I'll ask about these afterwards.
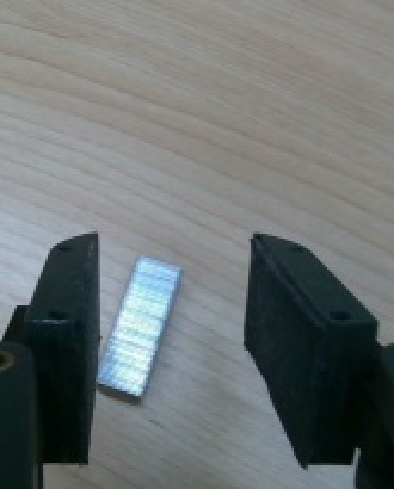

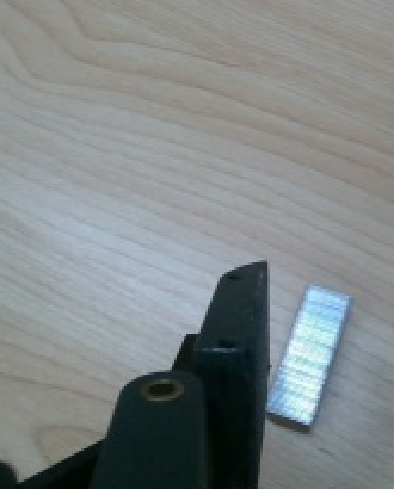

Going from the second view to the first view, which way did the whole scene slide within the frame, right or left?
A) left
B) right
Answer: A
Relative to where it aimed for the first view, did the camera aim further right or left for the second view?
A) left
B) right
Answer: A
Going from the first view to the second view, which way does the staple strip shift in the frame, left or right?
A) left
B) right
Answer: B
